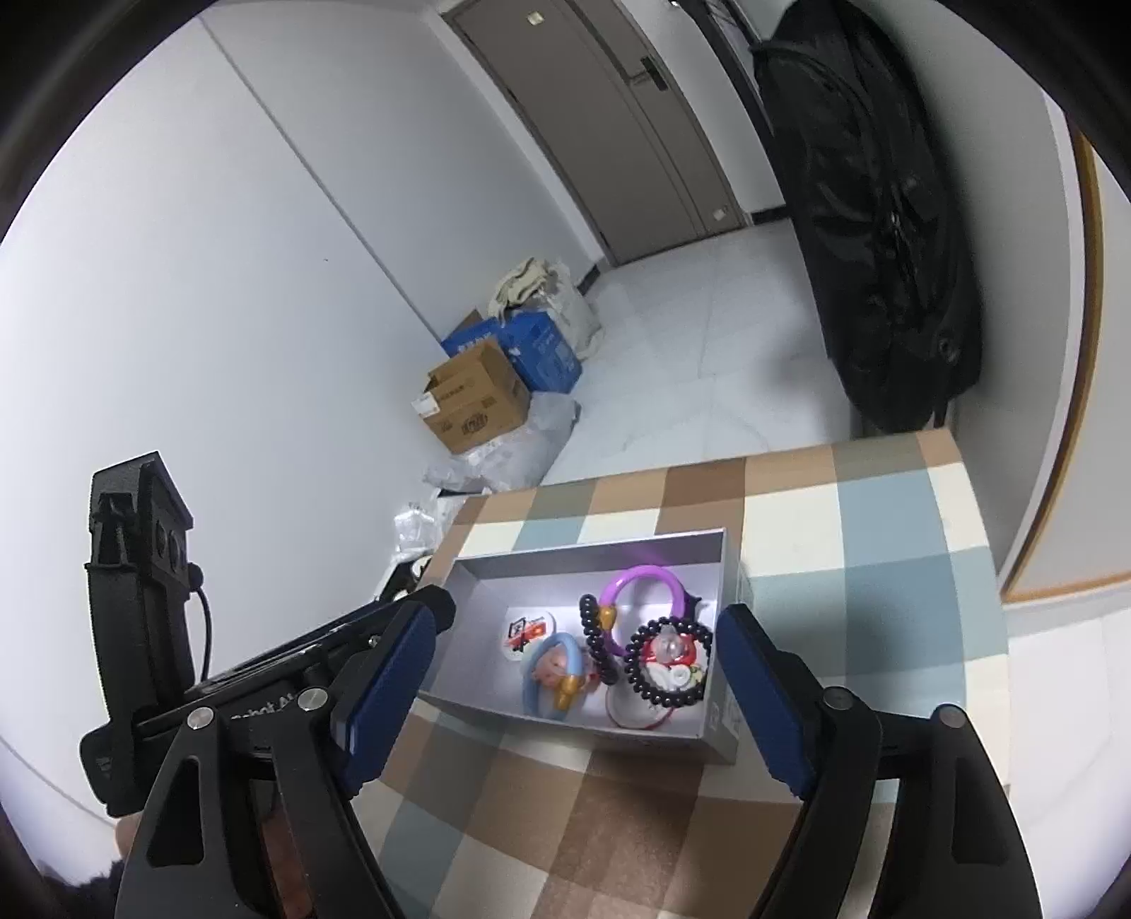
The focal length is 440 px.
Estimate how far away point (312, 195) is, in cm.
90.2
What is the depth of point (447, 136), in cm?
138.4
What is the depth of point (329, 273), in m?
0.989
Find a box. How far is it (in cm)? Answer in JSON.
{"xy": [473, 400], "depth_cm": 113.8}
